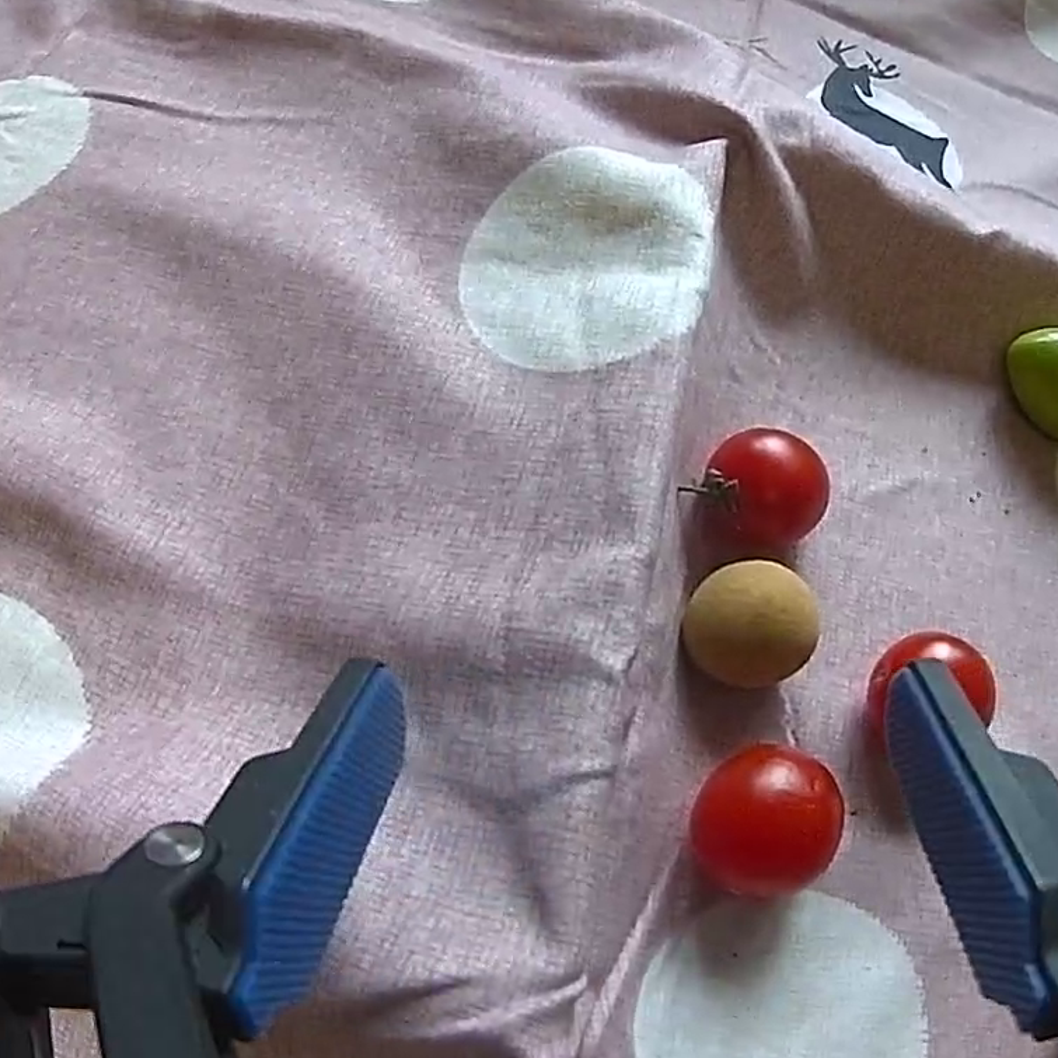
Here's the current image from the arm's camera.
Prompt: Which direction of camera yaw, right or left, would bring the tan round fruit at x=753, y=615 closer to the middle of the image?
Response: Right.

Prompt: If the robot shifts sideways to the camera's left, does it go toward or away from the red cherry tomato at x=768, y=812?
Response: Away from.

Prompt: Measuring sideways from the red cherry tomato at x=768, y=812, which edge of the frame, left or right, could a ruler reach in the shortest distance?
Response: Right.

